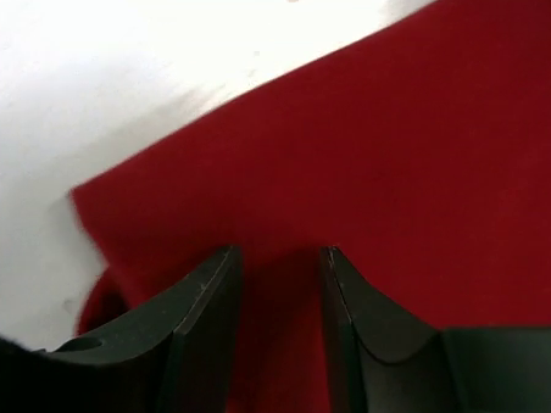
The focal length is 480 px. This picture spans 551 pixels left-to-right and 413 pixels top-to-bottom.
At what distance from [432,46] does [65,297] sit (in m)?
0.15

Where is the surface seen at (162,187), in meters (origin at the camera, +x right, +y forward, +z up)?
(-0.033, 0.143, 0.006)

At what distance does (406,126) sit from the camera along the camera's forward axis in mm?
158

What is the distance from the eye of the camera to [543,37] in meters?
0.17

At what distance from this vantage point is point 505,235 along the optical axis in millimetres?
169

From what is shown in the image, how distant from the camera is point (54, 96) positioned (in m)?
0.15

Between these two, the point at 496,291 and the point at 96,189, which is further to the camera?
the point at 496,291

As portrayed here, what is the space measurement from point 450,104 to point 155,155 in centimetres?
9.9

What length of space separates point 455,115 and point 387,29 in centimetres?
3.7

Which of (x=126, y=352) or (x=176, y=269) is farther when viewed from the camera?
(x=176, y=269)

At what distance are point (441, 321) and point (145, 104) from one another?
12.5 cm

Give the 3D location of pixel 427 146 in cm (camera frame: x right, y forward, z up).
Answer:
(5.2, 16.0, 2.0)

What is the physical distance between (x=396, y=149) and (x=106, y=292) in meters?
0.10

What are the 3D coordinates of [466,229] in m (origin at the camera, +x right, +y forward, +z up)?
(0.068, 0.166, -0.008)

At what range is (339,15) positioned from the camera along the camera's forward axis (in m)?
0.16

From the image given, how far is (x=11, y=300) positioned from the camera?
15.1cm

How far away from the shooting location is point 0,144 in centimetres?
14.4

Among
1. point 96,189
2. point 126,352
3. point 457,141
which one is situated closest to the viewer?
point 126,352

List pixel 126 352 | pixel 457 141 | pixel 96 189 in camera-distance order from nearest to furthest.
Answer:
pixel 126 352 < pixel 96 189 < pixel 457 141

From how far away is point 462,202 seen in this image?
0.540ft

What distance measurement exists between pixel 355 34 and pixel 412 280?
0.09 m

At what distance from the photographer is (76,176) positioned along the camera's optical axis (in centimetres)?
15.0

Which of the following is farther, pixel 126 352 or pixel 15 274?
pixel 15 274
